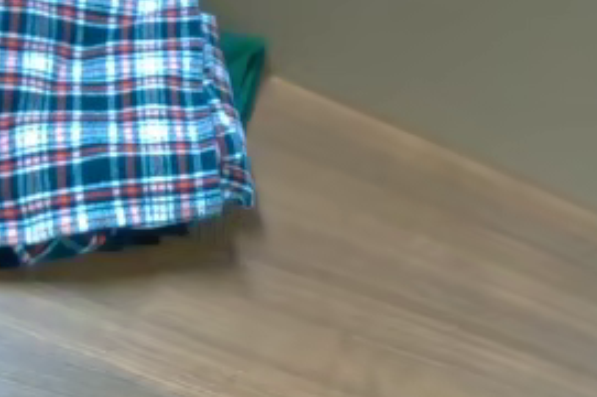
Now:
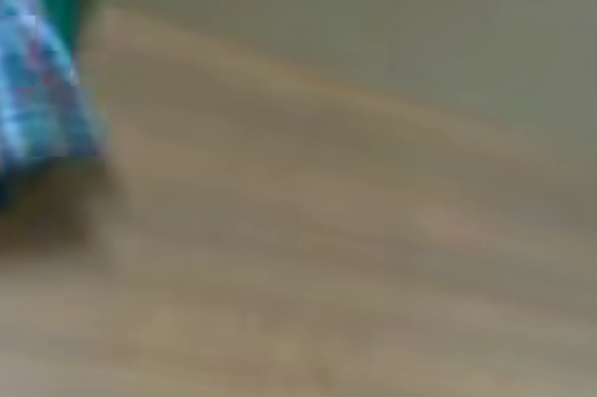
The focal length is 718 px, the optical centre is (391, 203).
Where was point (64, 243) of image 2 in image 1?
[220, 269]
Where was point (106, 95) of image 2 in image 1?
[265, 155]
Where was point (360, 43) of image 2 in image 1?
[466, 127]
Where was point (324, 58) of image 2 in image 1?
[437, 133]
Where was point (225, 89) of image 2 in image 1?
[353, 155]
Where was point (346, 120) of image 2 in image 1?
[442, 189]
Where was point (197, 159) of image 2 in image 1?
[320, 214]
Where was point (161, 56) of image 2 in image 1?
[310, 122]
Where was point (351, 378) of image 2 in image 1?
out of view
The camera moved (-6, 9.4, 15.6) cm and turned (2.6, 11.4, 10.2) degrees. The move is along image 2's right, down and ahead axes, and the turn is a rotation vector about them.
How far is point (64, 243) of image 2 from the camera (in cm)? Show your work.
Same point in image 1: (220, 269)
Lens distortion: small
Without the rotation = (220, 269) rotated by (-2.6, -11.4, -10.2) degrees = (77, 353)
Parallax in y = 353 - 243 = 110 px
Pixels from centre = 353 - 203 = 150 px
Depth = (focal length * move down - pixels from centre * move ahead) / parallax = (718 * 9.4 - 150 * 15.6) / 110 = (6749.2 - 2340) / 110 = 4409.2 / 110 = 40.1 cm
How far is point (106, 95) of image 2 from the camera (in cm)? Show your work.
Same point in image 1: (265, 155)
Lens distortion: small
Without the rotation = (265, 155) rotated by (-2.6, -11.4, -10.2) degrees = (107, 223)
Parallax in y = 223 - 95 = 128 px
Pixels from centre = 223 - 203 = 20 px
Depth = (focal length * move down - pixels from centre * move ahead) / parallax = (718 * 9.4 - 20 * 15.6) / 128 = (6749.2 - 312) / 128 = 6437.2 / 128 = 50.3 cm
